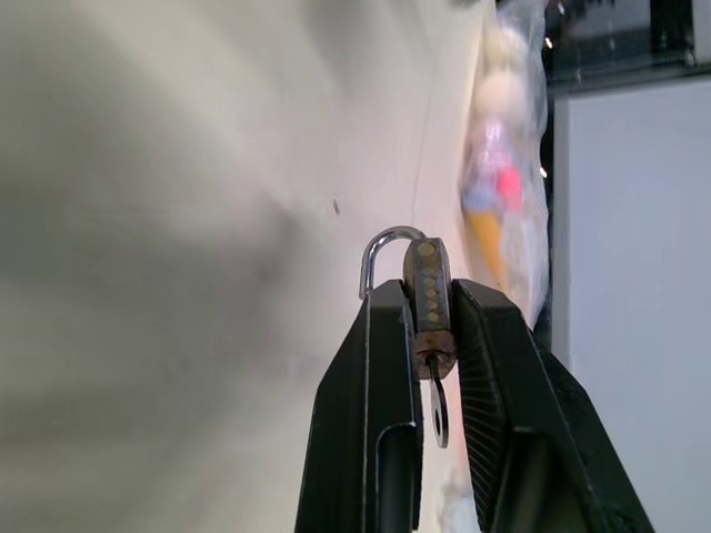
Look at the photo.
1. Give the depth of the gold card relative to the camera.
I don't see the gold card anywhere in the frame.
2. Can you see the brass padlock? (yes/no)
yes
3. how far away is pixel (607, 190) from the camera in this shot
~0.86 meters
